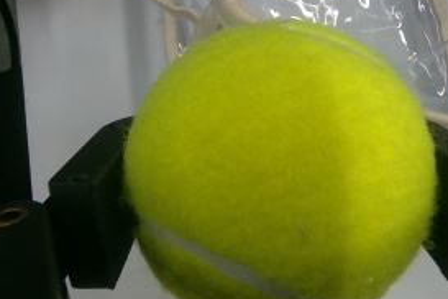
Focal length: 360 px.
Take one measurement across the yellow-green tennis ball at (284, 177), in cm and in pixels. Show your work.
Actual size ≈ 6.7 cm
Opposite edges: (125, 177), (435, 177)
Apparent size = 435 − 125 = 310 px
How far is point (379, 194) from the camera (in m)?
0.07
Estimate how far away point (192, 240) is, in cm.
6.8
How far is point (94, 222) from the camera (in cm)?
7.2
